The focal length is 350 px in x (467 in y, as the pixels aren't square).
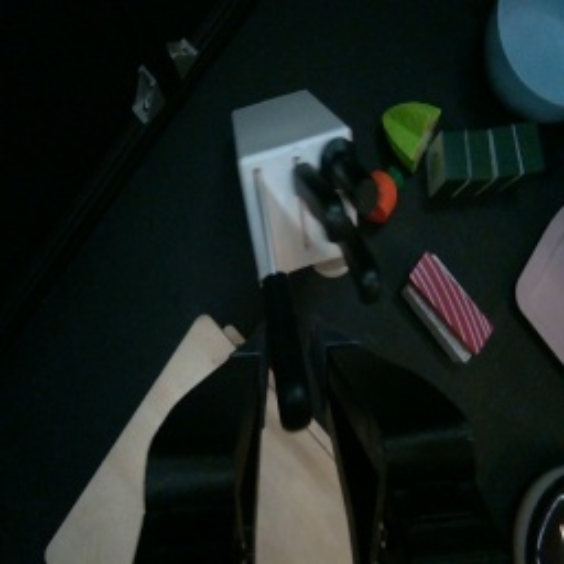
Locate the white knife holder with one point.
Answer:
(287,166)

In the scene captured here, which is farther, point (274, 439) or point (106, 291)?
point (106, 291)

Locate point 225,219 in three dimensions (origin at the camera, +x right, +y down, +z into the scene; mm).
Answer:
(-56, -48, 337)

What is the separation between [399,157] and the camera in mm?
330

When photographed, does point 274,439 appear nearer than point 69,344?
Yes

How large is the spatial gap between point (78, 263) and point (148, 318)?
0.274 feet

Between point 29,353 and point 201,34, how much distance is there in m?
0.286

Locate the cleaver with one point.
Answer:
(287,355)

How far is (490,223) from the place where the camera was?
32.8cm

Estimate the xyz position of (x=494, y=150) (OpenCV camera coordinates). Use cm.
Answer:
(18.6, -8.9, 30.1)

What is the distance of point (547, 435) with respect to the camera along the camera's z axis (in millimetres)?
307

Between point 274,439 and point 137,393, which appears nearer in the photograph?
point 274,439

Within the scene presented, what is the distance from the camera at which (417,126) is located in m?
0.310

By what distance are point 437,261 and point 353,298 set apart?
7.7 cm

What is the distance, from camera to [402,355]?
31.8cm

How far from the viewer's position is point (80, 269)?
0.336 metres

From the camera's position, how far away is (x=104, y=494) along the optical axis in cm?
20.8

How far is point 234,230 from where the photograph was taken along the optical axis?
33.6cm

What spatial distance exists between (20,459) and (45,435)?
2.7cm
